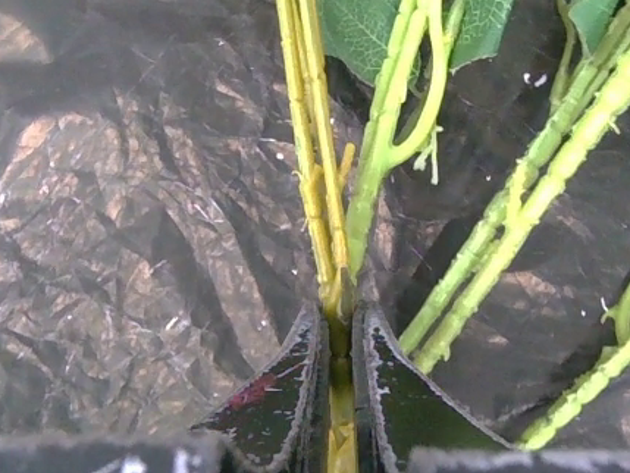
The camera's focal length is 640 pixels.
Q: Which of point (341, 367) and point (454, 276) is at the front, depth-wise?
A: point (341, 367)
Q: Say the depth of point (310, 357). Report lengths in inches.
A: 4.2 inches
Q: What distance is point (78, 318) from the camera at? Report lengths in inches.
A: 7.2 inches
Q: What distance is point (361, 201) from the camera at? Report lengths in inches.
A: 6.1 inches
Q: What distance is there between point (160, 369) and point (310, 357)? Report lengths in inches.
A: 3.4 inches
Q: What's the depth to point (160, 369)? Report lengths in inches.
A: 7.1 inches
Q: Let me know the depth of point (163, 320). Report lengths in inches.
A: 7.1 inches
